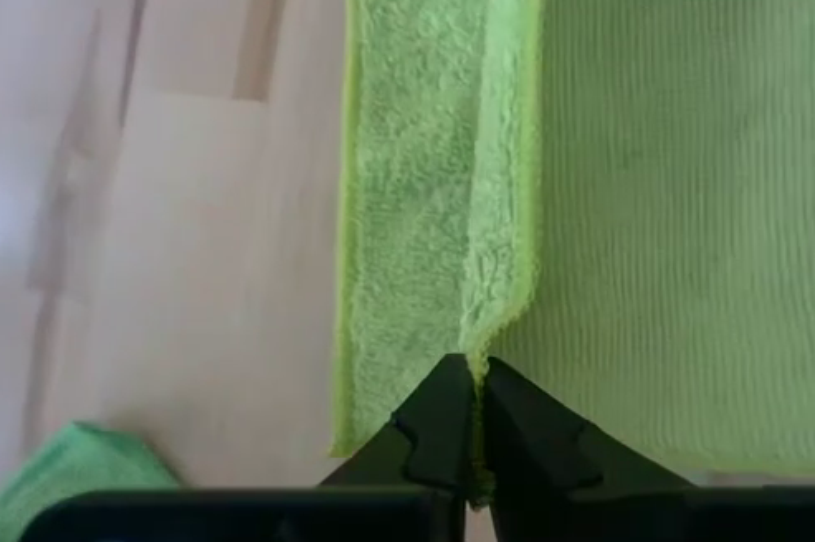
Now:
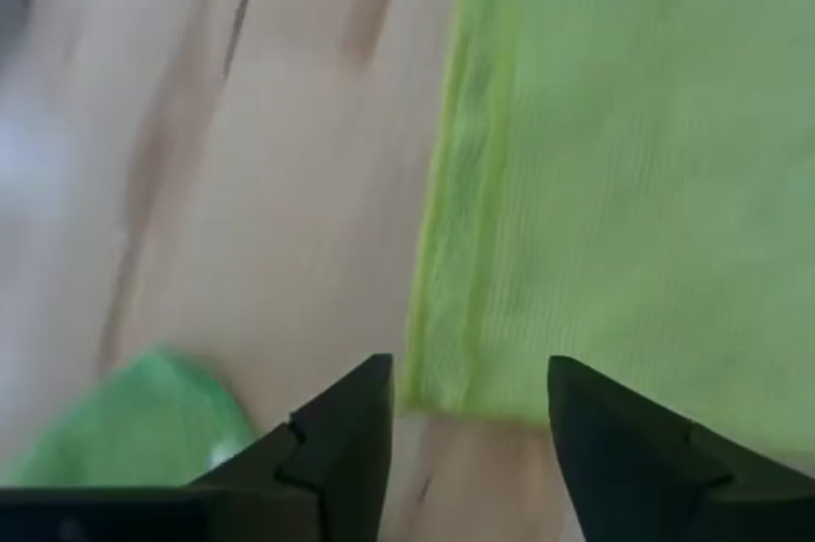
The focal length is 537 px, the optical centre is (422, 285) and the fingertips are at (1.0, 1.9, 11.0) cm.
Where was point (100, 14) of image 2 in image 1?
out of view
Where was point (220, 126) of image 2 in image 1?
[124, 178]
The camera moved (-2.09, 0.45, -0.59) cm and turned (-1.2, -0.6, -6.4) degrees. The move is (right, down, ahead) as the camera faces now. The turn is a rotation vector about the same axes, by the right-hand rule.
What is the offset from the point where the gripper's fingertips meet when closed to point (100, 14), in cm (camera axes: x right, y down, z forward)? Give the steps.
In image 1: out of view, so can't triangulate
Depth ≈ 16.9 cm
Right of the camera ≈ -10.3 cm
Down from the camera ≈ -8.7 cm
From the fingertips = (right, down, depth) - fingertips = (-10.3, -8.7, 16.9) - (1.0, 1.9, 11.0) = (-11.3, -10.6, 5.9) cm
Would closing now pinch that exact spot? no
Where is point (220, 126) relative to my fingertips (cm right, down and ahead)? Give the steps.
In image 1: (124, 178)
Lens distortion: small
Corrected for the turn = (124, 178) rotated by (1.2, 0.6, 6.4) degrees = (144, 135)
Disparity in x = 144 - 220 = -76 px
Pixels from centre = 144 - 422 = -278 px
Depth = (focal length * move right - pixels from centre * move ahead) / disparity = (537 * (-2.09) - (-278) * (-0.59)) / (-76) = (-1122.33 - 164.02) / (-76) = -1286.35 / (-76) = 16.9 cm
Right of the camera = (x - centre x) * depth / focal length = (220 - 422) * 16.9 / 537 = -6.4 cm
Down from the camera = (y - centre y) * depth / focal length = (126 - 285) * 16.9 / 537 = -5.0 cm
From the fingertips = (right, down, depth) - fingertips = (-6.4, -5.0, 16.9) - (1.0, 1.9, 11.0) = (-7.4, -6.9, 5.9) cm
Would closing now pinch that exact spot? no
